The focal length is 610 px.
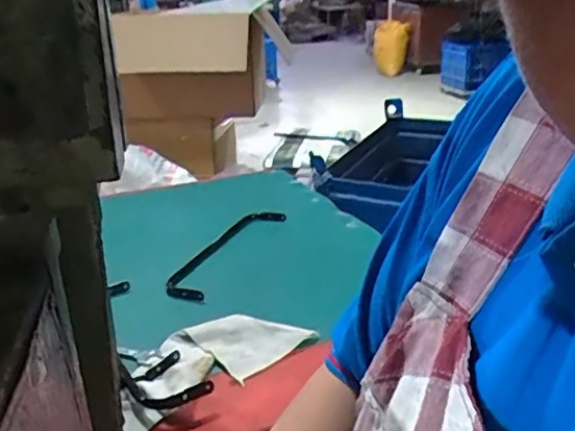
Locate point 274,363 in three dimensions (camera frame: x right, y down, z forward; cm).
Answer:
(-1.8, 20.4, 83.3)

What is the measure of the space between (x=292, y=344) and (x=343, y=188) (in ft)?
4.07

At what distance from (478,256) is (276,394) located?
1.843 feet

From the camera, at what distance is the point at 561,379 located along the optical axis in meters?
0.20

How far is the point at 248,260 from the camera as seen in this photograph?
1252mm

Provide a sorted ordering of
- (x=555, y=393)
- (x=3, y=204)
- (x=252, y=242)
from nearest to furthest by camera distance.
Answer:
(x=555, y=393)
(x=3, y=204)
(x=252, y=242)

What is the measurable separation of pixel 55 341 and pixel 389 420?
0.15 metres

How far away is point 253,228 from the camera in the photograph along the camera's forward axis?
127.8 centimetres

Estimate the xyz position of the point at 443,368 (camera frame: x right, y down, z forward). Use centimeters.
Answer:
(6.3, 6.2, 24.5)

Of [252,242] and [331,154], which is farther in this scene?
[331,154]

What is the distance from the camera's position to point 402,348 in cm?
27.6

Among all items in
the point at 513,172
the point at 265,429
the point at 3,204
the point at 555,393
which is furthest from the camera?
the point at 265,429

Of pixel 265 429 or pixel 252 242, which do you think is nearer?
pixel 265 429

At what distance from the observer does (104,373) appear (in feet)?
0.88

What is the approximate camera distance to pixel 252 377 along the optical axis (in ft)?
2.63

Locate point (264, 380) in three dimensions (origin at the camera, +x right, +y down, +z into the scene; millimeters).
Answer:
(-31, 218, 801)

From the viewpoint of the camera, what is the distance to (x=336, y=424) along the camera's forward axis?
38.6 cm

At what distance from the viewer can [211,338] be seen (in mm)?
860

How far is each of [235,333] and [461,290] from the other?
2.150 feet

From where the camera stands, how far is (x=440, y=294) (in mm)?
266

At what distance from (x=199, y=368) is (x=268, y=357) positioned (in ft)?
0.32

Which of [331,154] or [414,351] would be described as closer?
[414,351]

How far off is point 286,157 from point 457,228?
2.61 m
